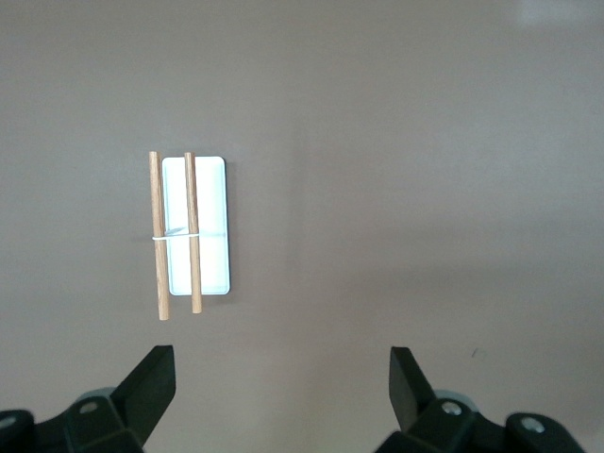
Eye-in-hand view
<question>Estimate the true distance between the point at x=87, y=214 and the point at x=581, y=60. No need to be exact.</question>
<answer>About 0.90 meters</answer>
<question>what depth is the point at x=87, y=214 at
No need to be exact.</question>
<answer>About 0.64 meters</answer>
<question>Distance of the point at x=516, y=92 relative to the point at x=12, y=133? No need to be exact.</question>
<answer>About 0.87 meters</answer>
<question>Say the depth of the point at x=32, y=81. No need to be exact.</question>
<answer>About 0.62 meters</answer>
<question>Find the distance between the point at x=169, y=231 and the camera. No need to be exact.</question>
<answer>About 0.62 meters</answer>
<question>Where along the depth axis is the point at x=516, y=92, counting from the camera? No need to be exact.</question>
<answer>About 0.63 meters</answer>
